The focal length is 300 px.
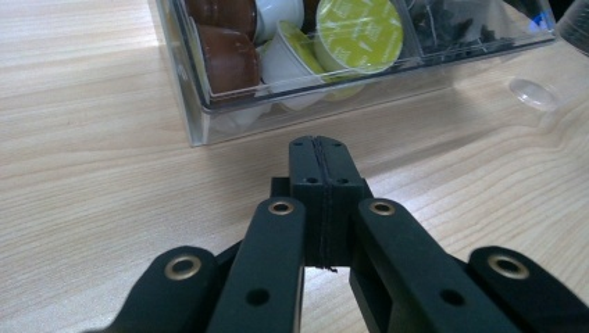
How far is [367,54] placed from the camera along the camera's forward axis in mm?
164

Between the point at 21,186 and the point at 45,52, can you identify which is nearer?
the point at 21,186

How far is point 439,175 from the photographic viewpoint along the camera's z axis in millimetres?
232

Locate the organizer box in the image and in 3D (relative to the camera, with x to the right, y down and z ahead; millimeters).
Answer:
(200, 104), at (-41, -27, 134)

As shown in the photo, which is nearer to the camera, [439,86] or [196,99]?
[196,99]

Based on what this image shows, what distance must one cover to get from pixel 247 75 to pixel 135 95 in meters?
0.131

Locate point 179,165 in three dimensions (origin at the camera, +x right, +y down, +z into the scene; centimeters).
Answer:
(-7.7, 0.0, 20.4)

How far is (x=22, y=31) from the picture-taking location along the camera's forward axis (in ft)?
0.846

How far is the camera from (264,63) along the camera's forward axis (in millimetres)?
176

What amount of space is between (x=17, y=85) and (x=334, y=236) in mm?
270

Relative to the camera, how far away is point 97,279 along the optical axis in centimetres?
15.7

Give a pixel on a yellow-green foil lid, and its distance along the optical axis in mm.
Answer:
(359, 27), 164 mm

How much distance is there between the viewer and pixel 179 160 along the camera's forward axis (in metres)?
0.206

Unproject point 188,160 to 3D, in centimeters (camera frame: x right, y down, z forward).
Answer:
(-7.2, -0.4, 20.7)

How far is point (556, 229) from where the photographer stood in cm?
21.9

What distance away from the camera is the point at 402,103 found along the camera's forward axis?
27.4 centimetres

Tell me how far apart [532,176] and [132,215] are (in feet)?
0.991

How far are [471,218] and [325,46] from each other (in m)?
0.160

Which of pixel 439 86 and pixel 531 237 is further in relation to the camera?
pixel 439 86
